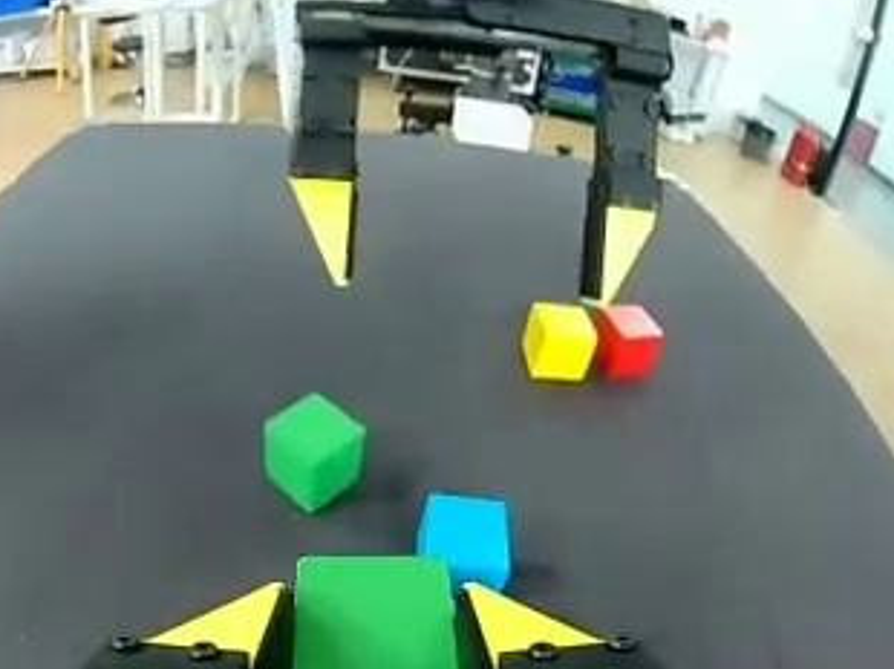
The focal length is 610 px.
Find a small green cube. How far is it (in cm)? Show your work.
Position in the image: (310, 436)
Edges: (278, 415), (349, 486)
Span in the image = √((349 - 278)² + (486 - 415)²) = 100 px
Real span ≈ 4.1 cm
Depth = focal length × real span / span in the image = 610 × 4.1 / 100 = 25.0 cm
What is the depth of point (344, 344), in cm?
32.9
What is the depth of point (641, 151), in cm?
19.5
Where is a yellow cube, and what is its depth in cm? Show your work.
Position in the image: (560, 333)
Edges: (559, 304), (559, 379)
Span in the image = 379 - 304 = 75 px
Real span ≈ 4.1 cm
Depth = focal length × real span / span in the image = 610 × 4.1 / 75 = 33.3 cm
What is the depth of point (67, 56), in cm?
321.5
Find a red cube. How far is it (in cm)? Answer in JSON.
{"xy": [630, 335], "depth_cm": 32.0}
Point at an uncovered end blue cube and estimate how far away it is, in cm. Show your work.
Position in the image: (465, 529)
Edges: (419, 542), (509, 542)
Span in the image = 509 - 419 = 90 px
Real span ≈ 3.2 cm
Depth = focal length × real span / span in the image = 610 × 3.2 / 90 = 21.7 cm
